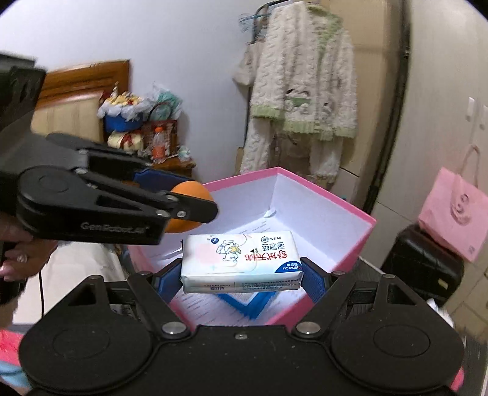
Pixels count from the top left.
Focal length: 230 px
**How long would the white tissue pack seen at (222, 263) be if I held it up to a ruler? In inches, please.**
approx. 2.7 in

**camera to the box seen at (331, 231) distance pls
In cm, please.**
approx. 35.6 cm

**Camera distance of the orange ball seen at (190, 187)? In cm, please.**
approx. 18.3 cm

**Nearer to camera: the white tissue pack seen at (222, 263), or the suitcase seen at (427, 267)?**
the white tissue pack

